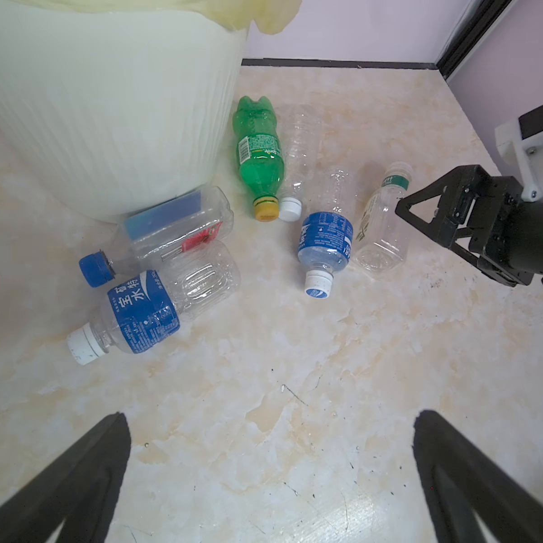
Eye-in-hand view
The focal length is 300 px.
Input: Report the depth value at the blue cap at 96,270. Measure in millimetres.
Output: 296 mm
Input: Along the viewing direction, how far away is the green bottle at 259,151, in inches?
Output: 14.8 in
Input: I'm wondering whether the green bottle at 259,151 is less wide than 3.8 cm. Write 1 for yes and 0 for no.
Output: 0
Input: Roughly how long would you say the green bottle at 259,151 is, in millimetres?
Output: 158 mm
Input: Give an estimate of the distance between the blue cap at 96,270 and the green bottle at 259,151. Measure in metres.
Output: 0.222 m
